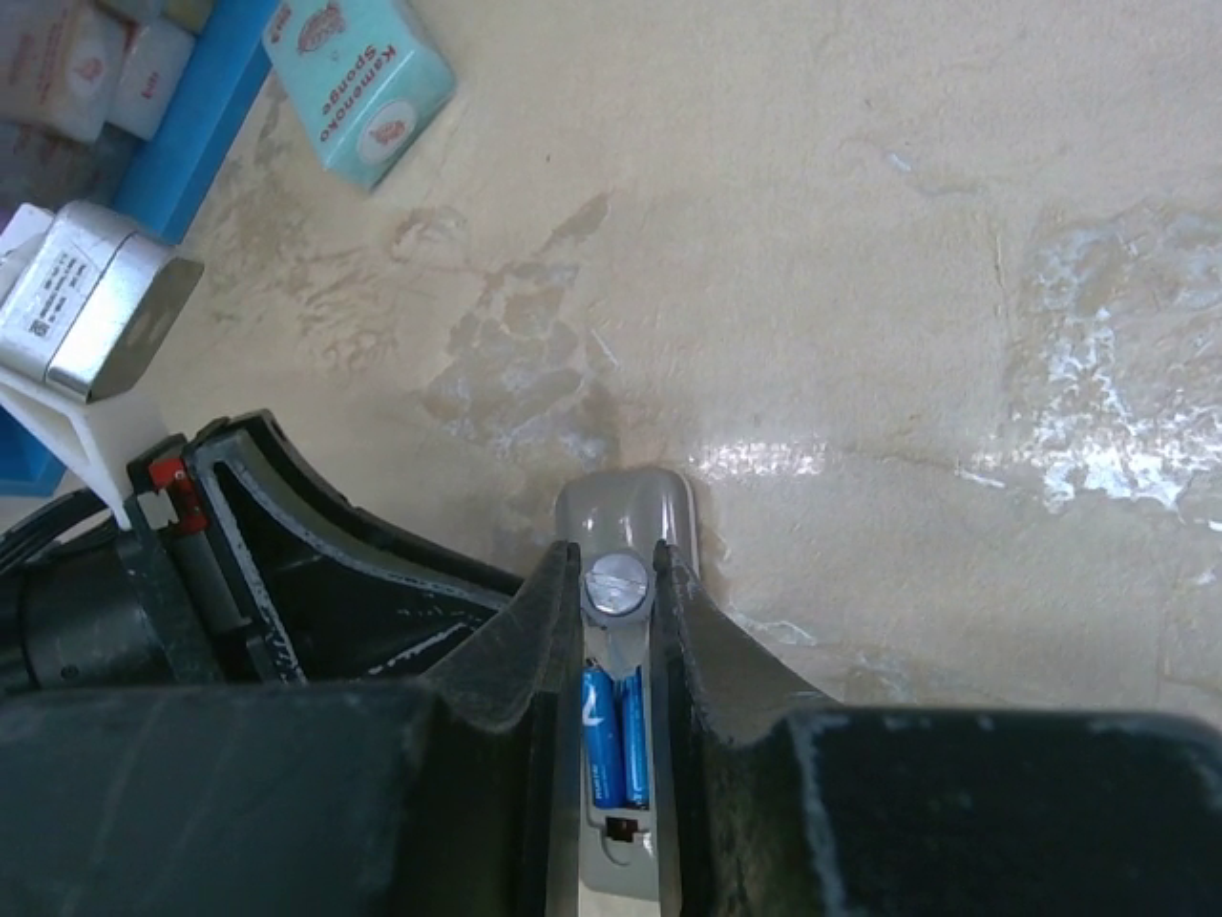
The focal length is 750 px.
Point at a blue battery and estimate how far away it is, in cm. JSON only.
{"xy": [604, 753], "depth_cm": 23.1}
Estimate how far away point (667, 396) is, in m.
0.259
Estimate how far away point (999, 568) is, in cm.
19.9
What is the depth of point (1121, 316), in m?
0.191
